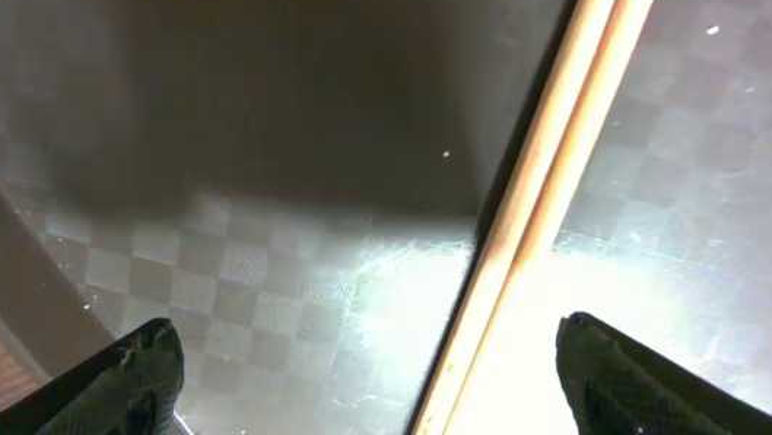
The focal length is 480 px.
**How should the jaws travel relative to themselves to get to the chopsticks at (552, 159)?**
1.9 inches right; 0.8 inches up; 1.6 inches forward

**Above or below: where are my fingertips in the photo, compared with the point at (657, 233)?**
below

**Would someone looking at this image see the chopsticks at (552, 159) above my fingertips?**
yes

